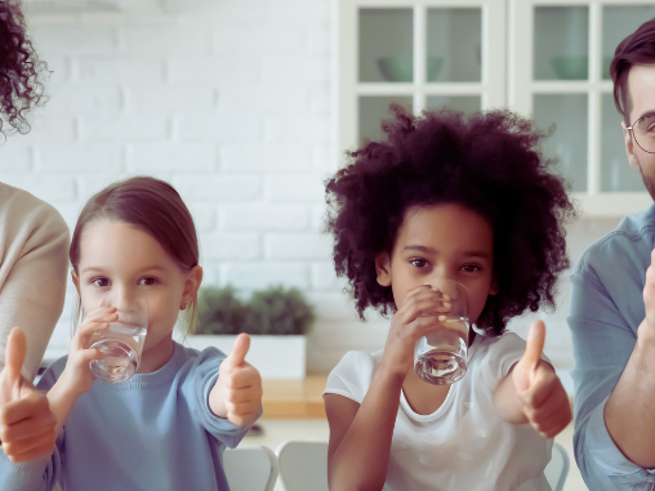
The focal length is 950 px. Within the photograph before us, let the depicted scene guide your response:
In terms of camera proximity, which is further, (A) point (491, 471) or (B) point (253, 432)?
(B) point (253, 432)

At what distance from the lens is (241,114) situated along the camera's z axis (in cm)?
330

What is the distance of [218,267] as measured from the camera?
3283 millimetres

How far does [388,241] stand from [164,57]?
1.99 metres

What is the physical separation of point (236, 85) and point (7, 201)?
6.17ft

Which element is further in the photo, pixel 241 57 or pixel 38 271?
pixel 241 57

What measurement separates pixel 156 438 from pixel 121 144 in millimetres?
2023

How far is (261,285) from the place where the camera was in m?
3.29

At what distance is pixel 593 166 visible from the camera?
3.01m

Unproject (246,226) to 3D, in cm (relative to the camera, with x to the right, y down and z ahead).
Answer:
(-28, -7, 330)

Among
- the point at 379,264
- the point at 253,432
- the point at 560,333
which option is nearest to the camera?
the point at 379,264

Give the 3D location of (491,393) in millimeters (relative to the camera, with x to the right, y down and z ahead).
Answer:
(247, 223, 1430)

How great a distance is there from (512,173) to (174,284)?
56 cm

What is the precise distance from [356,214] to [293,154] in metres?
1.79

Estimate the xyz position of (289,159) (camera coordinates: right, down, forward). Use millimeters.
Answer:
(-133, -302, 3312)

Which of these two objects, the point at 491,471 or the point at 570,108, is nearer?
the point at 491,471

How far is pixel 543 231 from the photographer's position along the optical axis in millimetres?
1534

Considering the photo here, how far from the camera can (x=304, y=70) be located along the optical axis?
330cm

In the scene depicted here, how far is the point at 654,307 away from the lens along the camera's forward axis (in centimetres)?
116

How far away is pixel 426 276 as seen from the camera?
1400mm

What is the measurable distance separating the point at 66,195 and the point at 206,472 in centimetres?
206

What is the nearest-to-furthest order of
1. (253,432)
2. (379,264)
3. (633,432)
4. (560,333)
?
(633,432) < (379,264) < (253,432) < (560,333)

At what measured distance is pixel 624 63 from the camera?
1.48m
